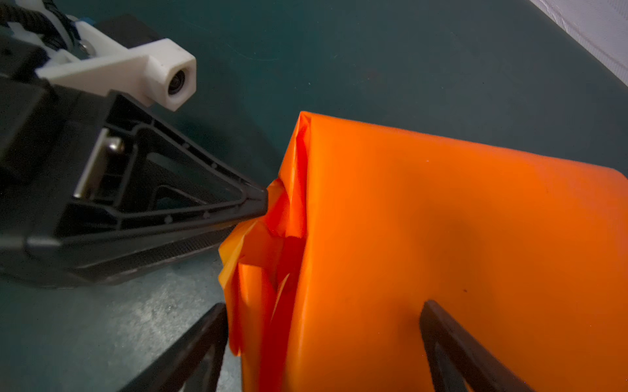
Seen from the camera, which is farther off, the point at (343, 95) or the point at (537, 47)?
The point at (537, 47)
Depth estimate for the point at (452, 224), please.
125mm
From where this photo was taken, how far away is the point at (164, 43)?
133mm
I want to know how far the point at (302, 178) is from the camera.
122mm
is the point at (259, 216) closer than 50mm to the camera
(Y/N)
N
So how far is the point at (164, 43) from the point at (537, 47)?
415mm
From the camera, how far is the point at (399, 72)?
243mm
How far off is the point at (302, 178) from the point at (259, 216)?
30mm
